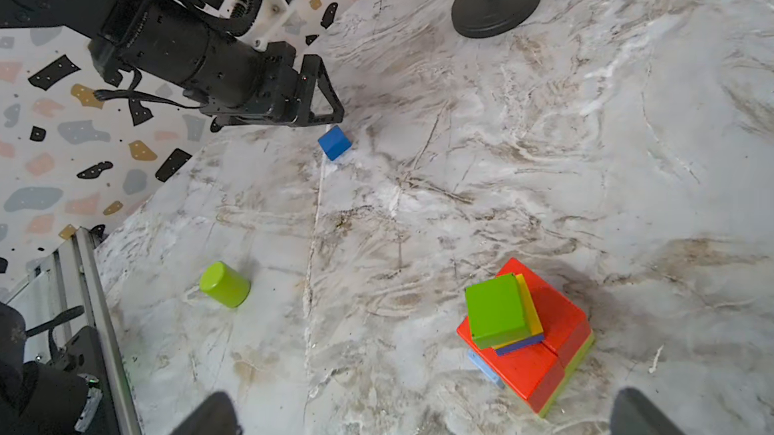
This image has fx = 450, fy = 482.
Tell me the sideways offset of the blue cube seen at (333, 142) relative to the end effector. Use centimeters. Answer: 9.9 cm left
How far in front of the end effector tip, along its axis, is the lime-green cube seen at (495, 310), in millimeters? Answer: approx. 118 mm
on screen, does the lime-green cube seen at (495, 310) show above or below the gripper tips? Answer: above
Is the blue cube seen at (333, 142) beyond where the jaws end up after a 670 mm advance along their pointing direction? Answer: no
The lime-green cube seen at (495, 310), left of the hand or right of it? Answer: right
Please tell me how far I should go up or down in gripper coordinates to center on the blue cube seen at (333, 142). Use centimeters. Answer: 13.1 cm down
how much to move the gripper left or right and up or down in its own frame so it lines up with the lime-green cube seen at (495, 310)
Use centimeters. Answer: 4.0 cm right, then 8.9 cm down
